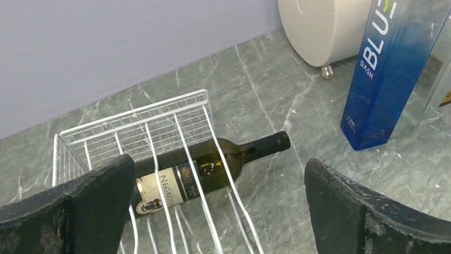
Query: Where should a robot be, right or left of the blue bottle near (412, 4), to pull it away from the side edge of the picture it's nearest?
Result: Left
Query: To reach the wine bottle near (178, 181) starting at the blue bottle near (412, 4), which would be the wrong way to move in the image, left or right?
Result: Right
